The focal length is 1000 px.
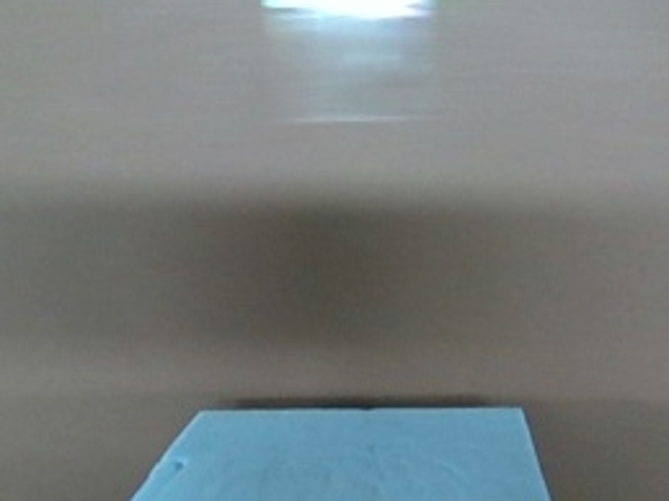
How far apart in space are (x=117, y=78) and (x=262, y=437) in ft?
0.232

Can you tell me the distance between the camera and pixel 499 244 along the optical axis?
0.188 metres

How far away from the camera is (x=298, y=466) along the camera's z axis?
154 millimetres

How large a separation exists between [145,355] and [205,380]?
0.012m

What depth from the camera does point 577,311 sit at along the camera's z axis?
18.9cm

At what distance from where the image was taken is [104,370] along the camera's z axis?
0.194 metres

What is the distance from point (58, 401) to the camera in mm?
196

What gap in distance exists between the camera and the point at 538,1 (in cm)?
18.1

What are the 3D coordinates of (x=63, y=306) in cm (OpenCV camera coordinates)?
(-5.1, 1.0, 19.3)

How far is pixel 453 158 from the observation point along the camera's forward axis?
18.6 cm

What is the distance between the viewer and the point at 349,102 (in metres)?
0.185

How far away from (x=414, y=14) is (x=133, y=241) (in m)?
0.067

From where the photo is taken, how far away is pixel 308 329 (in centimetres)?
19.2

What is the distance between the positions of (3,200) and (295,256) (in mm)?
55

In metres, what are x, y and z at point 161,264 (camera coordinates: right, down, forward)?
(-0.032, 0.003, 0.191)

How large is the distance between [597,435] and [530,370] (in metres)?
0.019

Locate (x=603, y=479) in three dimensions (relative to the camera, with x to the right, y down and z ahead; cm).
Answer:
(5.3, 4.5, 19.4)

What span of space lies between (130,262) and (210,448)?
4.4cm
